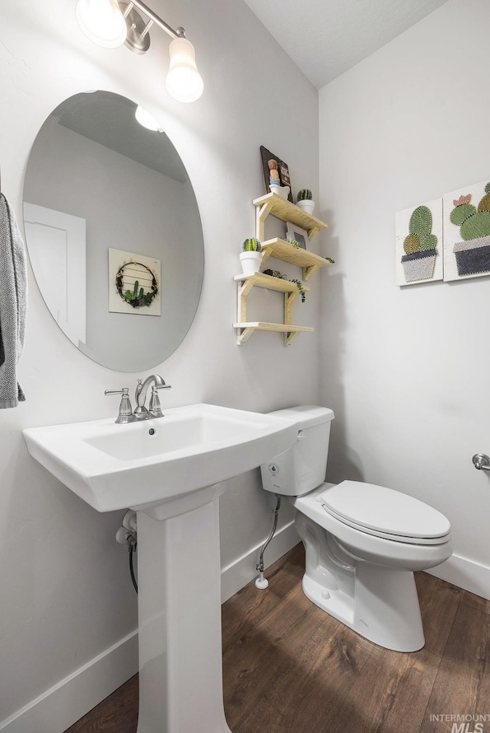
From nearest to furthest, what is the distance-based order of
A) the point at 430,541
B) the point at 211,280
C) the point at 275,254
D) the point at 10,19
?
the point at 10,19 → the point at 430,541 → the point at 211,280 → the point at 275,254

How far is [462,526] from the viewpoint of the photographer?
1516 mm

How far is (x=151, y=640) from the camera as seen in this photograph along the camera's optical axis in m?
0.84

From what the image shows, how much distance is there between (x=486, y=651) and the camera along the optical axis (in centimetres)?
120

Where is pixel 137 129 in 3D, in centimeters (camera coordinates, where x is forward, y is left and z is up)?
(109, 36, 79)

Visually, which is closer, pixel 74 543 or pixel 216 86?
pixel 74 543

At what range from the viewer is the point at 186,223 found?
125cm

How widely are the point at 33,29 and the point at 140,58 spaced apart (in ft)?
1.13

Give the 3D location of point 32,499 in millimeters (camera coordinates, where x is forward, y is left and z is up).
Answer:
(895, 567, -353)

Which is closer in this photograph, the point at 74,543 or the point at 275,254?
the point at 74,543

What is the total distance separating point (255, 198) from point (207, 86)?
1.50 ft

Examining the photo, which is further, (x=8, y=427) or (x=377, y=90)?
(x=377, y=90)

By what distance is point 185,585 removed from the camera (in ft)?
2.66

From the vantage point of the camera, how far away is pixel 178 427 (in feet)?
3.49

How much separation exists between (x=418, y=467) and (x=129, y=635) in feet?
4.54

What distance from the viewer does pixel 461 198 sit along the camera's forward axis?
1.44 metres

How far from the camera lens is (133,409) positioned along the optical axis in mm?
1080

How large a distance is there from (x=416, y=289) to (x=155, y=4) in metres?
1.52

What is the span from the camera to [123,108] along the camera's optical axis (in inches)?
41.1

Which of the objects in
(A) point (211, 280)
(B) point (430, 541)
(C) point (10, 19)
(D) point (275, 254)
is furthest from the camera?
(D) point (275, 254)

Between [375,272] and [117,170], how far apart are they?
1.30 metres

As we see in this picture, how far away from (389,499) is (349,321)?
3.08 ft

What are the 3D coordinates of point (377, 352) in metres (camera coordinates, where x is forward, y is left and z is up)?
(1.76, -0.70, 0.08)
